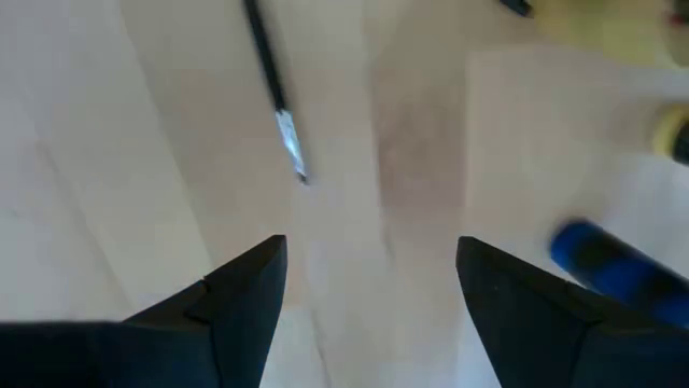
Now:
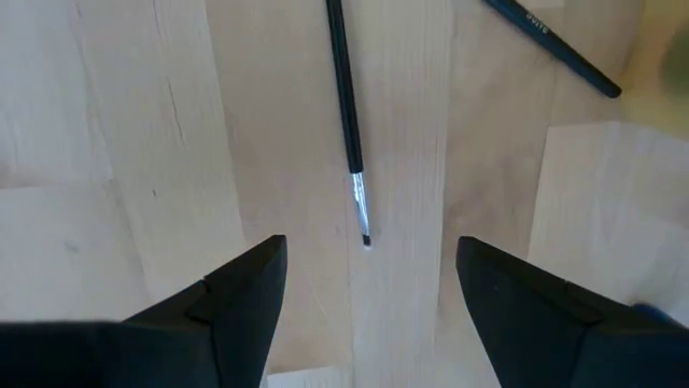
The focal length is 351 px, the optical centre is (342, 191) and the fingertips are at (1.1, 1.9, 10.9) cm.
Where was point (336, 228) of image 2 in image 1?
[270, 163]
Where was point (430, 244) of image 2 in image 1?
[366, 178]
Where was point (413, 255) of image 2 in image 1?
[352, 190]
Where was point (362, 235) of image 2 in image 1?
[297, 173]
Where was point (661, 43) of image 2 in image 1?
out of view
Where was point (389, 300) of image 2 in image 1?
[334, 234]
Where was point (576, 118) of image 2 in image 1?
[494, 41]
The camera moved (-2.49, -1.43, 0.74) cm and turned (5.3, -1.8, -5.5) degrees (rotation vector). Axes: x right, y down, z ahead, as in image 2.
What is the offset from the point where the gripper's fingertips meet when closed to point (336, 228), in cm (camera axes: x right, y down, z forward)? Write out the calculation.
Same point in image 1: (270, 163)
Lens distortion: small
With the camera's turn undone = (270, 163) rotated by (-5.3, 1.8, 5.5) degrees = (283, 189)
Parallax in x = 283 − 336 = -53 px
Pixels from centre = 283 − 342 = -59 px
Depth = (focal length × move right − pixels from centre × move ahead) / parallax = (351 × (-2.49) − (-59) × 0.74) / (-53) = (-873.99 − (-43.66)) / (-53) = -830.33 / (-53) = 15.7 cm
Right of the camera = (x − centre x) × depth / focal length = (336 − 342) × 15.7 / 351 = -0.3 cm
Down from the camera = (y − centre y) × depth / focal length = (228 − 191) × 15.7 / 351 = 1.7 cm
Offset = (right, down, depth) − fingertips = (-0.3, 1.7, 15.7) − (1.1, 1.9, 10.9) = (-1.4, -0.2, 4.8) cm
Would closing now pinch that exact spot? no
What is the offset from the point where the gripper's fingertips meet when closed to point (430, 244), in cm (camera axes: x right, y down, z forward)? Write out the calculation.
Same point in image 1: (366, 178)
Lens distortion: small
With the camera's turn undone = (366, 178) rotated by (-5.3, 1.8, 5.5) degrees = (377, 213)
Parallax in x = 377 − 430 = -53 px
Pixels from centre = 377 − 342 = 35 px
Depth = (focal length × move right − pixels from centre × move ahead) / parallax = (351 × (-2.49) − 35 × 0.74) / (-53) = (-873.99 − 25.9) / (-53) = -899.89 / (-53) = 17.0 cm
Right of the camera = (x − centre x) × depth / focal length = (430 − 342) × 17.0 / 351 = 4.3 cm
Down from the camera = (y − centre y) × depth / focal length = (244 − 191) × 17.0 / 351 = 2.6 cm
Offset = (right, down, depth) − fingertips = (4.3, 2.6, 17.0) − (1.1, 1.9, 10.9) = (3.2, 0.7, 6.1) cm
Would closing now pinch that exact spot? no
